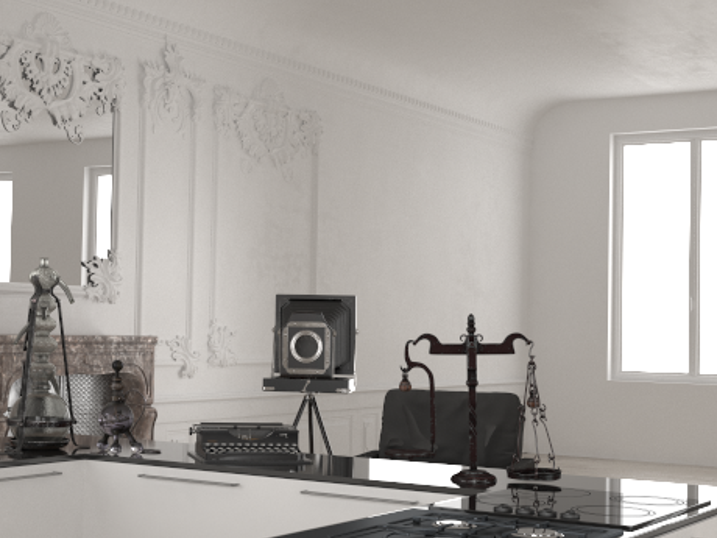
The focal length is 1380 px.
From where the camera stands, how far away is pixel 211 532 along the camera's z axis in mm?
4246

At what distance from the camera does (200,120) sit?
10039mm

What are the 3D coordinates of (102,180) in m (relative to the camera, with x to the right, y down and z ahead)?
(-1.71, -0.59, 9.07)

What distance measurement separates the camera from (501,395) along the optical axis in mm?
8144

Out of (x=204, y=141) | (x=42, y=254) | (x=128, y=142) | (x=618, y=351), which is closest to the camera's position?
(x=42, y=254)

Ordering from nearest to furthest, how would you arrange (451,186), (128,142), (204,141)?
(128,142)
(204,141)
(451,186)

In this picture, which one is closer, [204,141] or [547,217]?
[204,141]

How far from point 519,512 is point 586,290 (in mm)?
11916

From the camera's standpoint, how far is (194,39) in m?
9.94

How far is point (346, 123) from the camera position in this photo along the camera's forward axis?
1191cm

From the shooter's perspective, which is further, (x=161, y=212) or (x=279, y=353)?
(x=161, y=212)

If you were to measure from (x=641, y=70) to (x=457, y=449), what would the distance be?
6.44m

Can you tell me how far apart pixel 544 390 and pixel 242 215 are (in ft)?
19.0

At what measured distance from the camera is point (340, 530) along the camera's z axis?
2917 millimetres

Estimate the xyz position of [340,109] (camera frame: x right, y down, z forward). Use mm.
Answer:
(-160, -1359, 11819)

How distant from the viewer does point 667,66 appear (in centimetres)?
1315

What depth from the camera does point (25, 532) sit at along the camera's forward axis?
426 cm

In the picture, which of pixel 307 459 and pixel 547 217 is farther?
pixel 547 217

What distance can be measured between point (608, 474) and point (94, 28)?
6.78 m

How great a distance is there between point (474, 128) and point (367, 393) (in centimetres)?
337

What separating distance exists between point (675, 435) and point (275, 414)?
212 inches

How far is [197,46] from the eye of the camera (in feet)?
32.7

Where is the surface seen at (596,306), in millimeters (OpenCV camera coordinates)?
(2517, 400, 14980)
